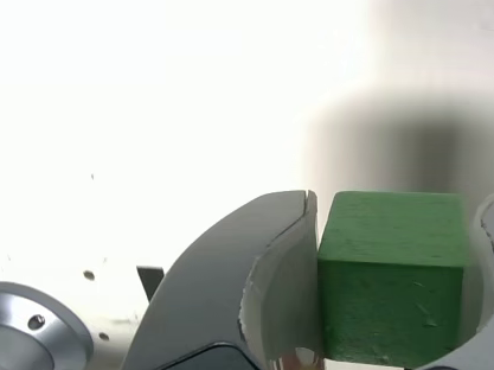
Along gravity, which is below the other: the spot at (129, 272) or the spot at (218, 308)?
The spot at (129, 272).
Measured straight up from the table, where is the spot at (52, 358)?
0.024 meters.
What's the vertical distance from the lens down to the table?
0.232 meters.
